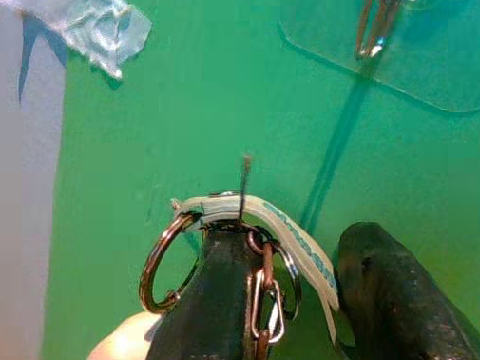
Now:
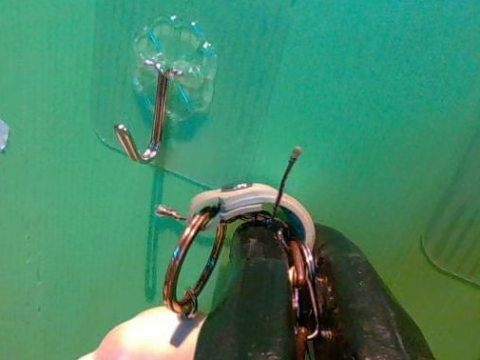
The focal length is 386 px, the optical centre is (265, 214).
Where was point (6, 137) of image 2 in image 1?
[144, 37]
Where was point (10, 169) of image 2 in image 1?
[141, 79]
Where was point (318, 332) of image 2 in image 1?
on the gripper
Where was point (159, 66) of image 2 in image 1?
out of view
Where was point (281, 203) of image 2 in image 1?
moved
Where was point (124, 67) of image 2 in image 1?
out of view
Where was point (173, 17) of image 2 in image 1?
out of view
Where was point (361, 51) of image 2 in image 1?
out of view
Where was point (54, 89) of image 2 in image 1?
out of view
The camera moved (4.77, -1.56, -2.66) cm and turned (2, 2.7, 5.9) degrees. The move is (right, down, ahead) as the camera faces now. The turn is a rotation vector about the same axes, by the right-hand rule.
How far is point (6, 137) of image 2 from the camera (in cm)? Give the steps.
Match in image 1: (144, 37)
Lens distortion: small
Without the rotation = (144, 37) rotated by (-2, -2.7, -5.9) degrees = (109, 64)
Shift in x = 109 - 6 = 103 px
Pixels from centre = 109 - 265 = -156 px
Depth = (focal length * move right - pixels from centre * move ahead) / shift = (386 * 4.77 - (-156) * (-2.66)) / 103 = (1841.22 - 414.96) / 103 = 1426.26 / 103 = 13.8 cm
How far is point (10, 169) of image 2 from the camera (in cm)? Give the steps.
Match in image 1: (141, 79)
Lens distortion: small
Without the rotation = (141, 79) rotated by (-2, -2.7, -5.9) degrees = (109, 106)
Shift in x = 109 - 10 = 99 px
Pixels from centre = 109 - 265 = -156 px
Depth = (focal length * move right - pixels from centre * move ahead) / shift = (386 * 4.77 - (-156) * (-2.66)) / 99 = (1841.22 - 414.96) / 99 = 1426.26 / 99 = 14.4 cm
